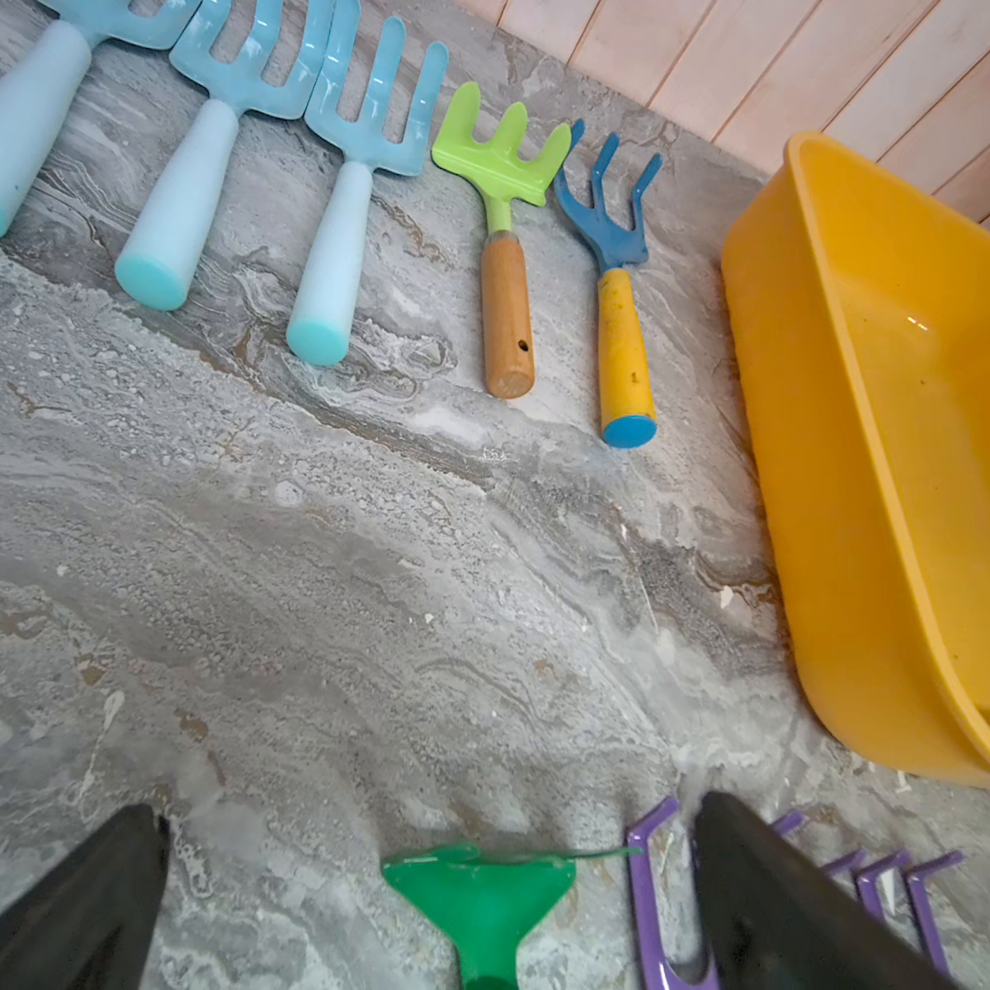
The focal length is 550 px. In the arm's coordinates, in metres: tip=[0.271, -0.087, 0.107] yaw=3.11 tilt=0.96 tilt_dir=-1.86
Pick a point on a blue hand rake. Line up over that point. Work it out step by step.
Blue hand rake: pixel (157, 262)
Spot straight below the gripper: (322, 803)
Offset right in the image: about -0.080 m
Offset up in the image: about 0.168 m
Image right, in the arm's axes = (cos(yaw), sin(yaw)) = (cos(3.11), sin(3.11)) = (-1.000, 0.032)
Image up, in the arm's axes = (-sin(yaw), cos(yaw)) = (-0.032, -1.000)
Move = offset right * image right + offset up * image up = -0.080 * (-1.000, 0.032) + 0.168 * (-0.032, -1.000) = (0.075, -0.171) m
Target = tip + move = (0.271, -0.087) + (0.075, -0.171) = (0.346, -0.258) m
Length of the move = sqrt(0.075^2 + (-0.171)^2) = 0.187 m
Lined up before moving (within 0.02 m)? 0.187 >= 0.02, so no
